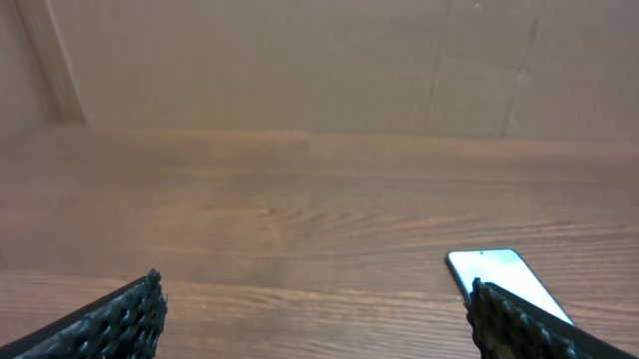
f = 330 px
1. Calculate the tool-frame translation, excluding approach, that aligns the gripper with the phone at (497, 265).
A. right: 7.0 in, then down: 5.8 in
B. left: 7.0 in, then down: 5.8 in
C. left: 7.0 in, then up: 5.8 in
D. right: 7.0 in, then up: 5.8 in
A
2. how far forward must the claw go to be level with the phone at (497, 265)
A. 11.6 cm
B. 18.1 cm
B
